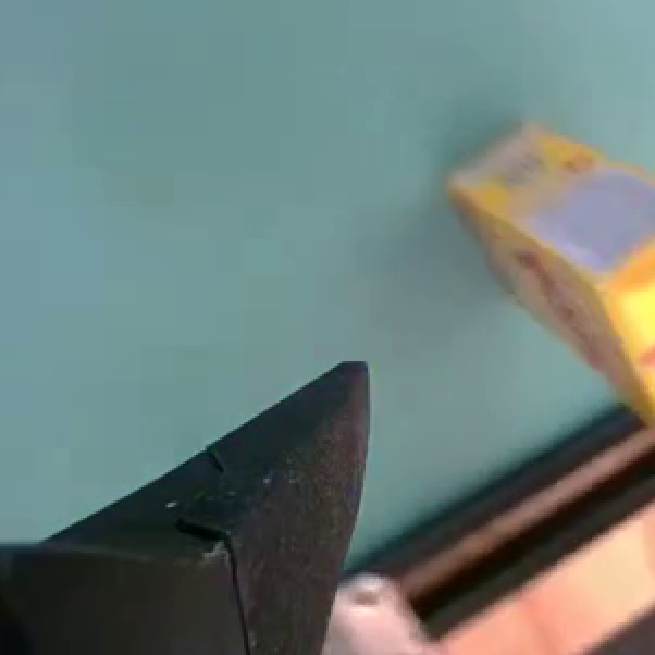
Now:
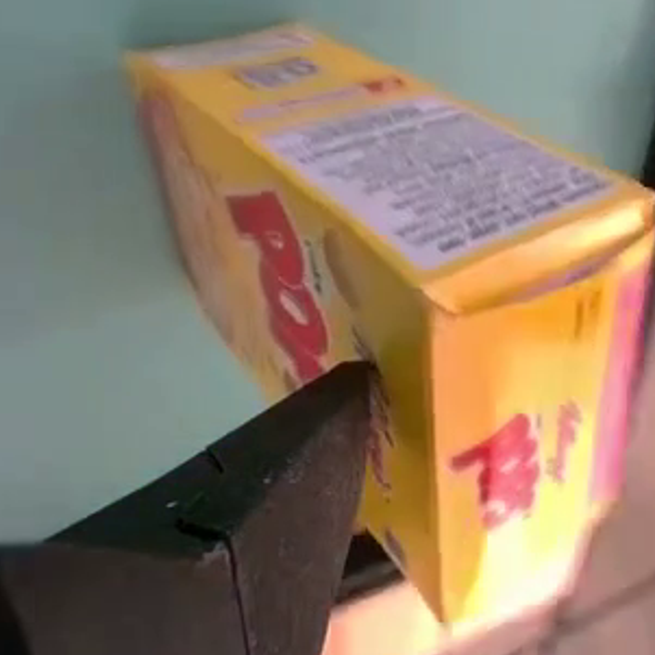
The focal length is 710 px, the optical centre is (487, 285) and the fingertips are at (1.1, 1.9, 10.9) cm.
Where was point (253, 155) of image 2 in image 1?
[517, 232]
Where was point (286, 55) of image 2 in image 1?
[523, 155]
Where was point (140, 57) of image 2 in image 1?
[450, 183]
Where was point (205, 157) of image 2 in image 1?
[500, 233]
